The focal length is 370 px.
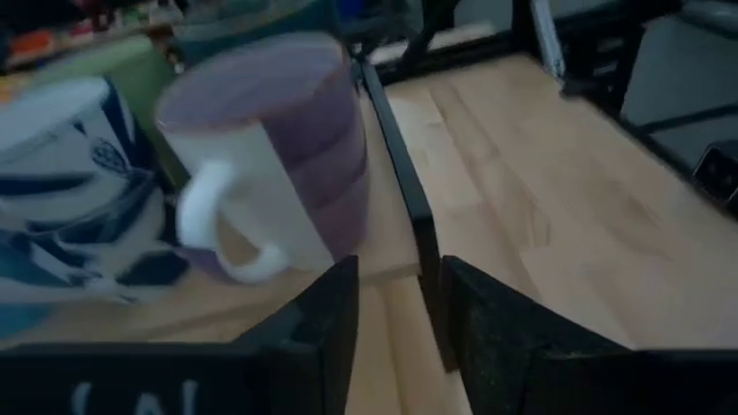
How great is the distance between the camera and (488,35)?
28.51 inches

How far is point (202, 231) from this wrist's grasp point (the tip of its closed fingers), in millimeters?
74

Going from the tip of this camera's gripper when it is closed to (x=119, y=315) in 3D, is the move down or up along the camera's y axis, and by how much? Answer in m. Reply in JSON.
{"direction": "down", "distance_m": 0.041}

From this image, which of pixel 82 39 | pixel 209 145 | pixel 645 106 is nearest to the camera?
pixel 209 145

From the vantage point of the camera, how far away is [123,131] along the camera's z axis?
177 millimetres

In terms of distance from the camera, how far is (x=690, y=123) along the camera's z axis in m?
1.770

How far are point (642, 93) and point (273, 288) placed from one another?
2454mm

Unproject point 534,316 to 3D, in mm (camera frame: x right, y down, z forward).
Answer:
(30, 20, 70)

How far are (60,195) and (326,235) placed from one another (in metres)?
0.115

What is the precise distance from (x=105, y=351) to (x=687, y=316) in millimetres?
384

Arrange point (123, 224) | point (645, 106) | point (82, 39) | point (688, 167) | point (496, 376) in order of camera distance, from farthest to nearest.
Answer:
point (82, 39), point (645, 106), point (688, 167), point (123, 224), point (496, 376)

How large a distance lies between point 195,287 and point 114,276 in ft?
0.134

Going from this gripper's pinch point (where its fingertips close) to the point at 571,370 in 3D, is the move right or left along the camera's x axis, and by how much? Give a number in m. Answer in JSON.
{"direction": "right", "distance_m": 0.017}

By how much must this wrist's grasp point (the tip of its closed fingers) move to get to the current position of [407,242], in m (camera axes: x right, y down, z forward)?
(0.010, -0.002, 0.099)

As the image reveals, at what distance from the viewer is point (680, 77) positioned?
2.040 meters

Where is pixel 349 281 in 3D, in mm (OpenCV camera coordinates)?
(-5, 16, 87)

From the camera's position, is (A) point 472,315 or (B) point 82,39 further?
(B) point 82,39

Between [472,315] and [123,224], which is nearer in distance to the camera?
[472,315]

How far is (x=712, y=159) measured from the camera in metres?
0.352

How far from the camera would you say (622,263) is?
0.337 m

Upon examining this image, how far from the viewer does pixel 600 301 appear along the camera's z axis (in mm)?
316

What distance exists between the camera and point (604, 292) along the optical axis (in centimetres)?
32.1

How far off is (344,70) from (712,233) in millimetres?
384

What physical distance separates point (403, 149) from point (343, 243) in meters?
0.066

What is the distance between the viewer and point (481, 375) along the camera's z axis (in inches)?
3.10

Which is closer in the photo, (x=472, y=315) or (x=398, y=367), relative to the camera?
(x=472, y=315)

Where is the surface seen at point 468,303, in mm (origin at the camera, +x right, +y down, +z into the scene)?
(22, 21, 84)
